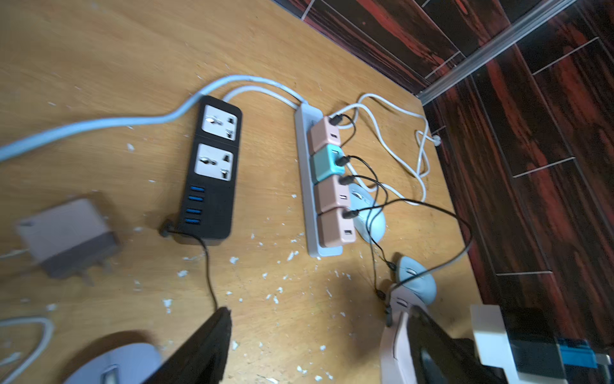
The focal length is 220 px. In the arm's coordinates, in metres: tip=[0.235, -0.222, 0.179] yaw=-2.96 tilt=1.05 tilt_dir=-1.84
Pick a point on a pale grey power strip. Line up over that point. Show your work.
Pale grey power strip: at (306, 199)
Spot straight below the gripper: (214, 307)
Error right in the picture ≈ 0.099 m
Error up in the picture ≈ 0.131 m
Picture right, in the arm's axes = (cos(yaw), sin(yaw)) = (cos(-2.96), sin(-2.96)) = (-0.984, -0.181)
Picture up, in the arm's axes = (-sin(yaw), cos(yaw)) = (0.181, -0.984)
Move = error right * picture right + error up * picture up = 0.099 * (-0.984, -0.181) + 0.131 * (0.181, -0.984) = (-0.074, -0.147) m
New position = tip + move = (0.235, -0.222) + (-0.074, -0.147) = (0.161, -0.369) m
Distance to move = sqrt((-0.074)^2 + (-0.147)^2) = 0.165 m
Lined up before the move (within 0.02 m)? 0.165 >= 0.02, so no
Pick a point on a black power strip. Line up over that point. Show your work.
Black power strip: at (213, 173)
Spot straight below the gripper: (214, 307)
Error right in the picture ≈ -0.031 m
Error up in the picture ≈ 0.122 m
Picture right, in the arm's axes = (cos(yaw), sin(yaw)) = (cos(-2.96), sin(-2.96)) = (-0.984, -0.181)
Picture up, in the arm's axes = (-sin(yaw), cos(yaw)) = (0.181, -0.984)
Move = error right * picture right + error up * picture up = -0.031 * (-0.984, -0.181) + 0.122 * (0.181, -0.984) = (0.053, -0.114) m
New position = tip + move = (0.235, -0.222) + (0.053, -0.114) = (0.288, -0.336) m
Distance to move = sqrt(0.053^2 + (-0.114)^2) = 0.126 m
Lined up before the move (within 0.02 m)? 0.126 >= 0.02, so no
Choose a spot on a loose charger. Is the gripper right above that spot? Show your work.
Loose charger: at (66, 236)
Spot straight below the gripper: (214, 307)
Error right in the picture ≈ -0.118 m
Error up in the picture ≈ 0.047 m
Picture right, in the arm's axes = (cos(yaw), sin(yaw)) = (cos(-2.96), sin(-2.96)) = (-0.984, -0.181)
Picture up, in the arm's axes = (-sin(yaw), cos(yaw)) = (0.181, -0.984)
Move = error right * picture right + error up * picture up = -0.118 * (-0.984, -0.181) + 0.047 * (0.181, -0.984) = (0.125, -0.025) m
New position = tip + move = (0.235, -0.222) + (0.125, -0.025) = (0.360, -0.247) m
Distance to move = sqrt(0.125^2 + (-0.025)^2) = 0.127 m
Lined up (within 0.02 m)? 0.127 >= 0.02, so no
